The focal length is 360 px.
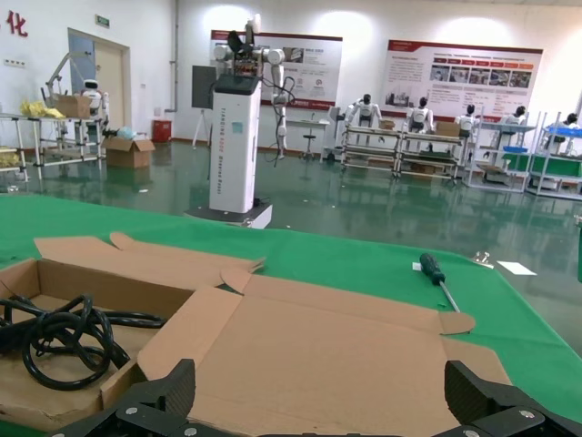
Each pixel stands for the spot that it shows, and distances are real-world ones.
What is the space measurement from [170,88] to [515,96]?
6.236 meters

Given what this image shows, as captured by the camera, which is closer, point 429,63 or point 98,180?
point 98,180

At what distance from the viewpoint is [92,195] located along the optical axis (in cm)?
373.2

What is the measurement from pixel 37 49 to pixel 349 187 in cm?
466.7

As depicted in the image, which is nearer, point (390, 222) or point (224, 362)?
point (224, 362)

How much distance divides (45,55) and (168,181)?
2.654 m

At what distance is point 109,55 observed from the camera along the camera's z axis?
19.149ft

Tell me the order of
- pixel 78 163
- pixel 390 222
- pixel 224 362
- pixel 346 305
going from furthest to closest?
pixel 78 163 > pixel 390 222 > pixel 346 305 > pixel 224 362

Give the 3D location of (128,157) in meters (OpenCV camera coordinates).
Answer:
(-2.345, -0.894, 5.059)

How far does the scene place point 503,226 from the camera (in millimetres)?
3908

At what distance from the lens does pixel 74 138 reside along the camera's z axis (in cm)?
489.8

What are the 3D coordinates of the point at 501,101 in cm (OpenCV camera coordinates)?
(353.7, -202.0, 598.6)

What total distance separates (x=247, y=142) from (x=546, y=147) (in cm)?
497.6

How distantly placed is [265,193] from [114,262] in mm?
3867

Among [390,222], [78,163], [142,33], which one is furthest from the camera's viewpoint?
[142,33]

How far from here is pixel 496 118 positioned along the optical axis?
602.6 centimetres

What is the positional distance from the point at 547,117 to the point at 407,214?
3734 millimetres

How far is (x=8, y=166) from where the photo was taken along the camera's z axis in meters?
3.888

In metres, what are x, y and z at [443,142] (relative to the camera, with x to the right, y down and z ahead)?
(2.440, -1.268, 5.762)

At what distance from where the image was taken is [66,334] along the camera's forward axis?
0.358m

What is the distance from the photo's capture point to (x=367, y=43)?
6130 millimetres

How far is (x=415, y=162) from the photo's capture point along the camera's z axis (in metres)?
5.978

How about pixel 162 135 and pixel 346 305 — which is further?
pixel 162 135
